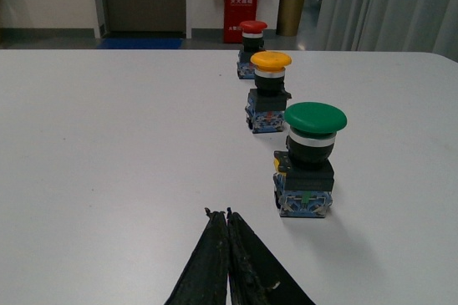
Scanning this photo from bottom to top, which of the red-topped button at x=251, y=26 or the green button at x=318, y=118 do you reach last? the red-topped button
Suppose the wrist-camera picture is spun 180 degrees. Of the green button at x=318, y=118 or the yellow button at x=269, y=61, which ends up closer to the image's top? the green button
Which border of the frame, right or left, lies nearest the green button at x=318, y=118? right
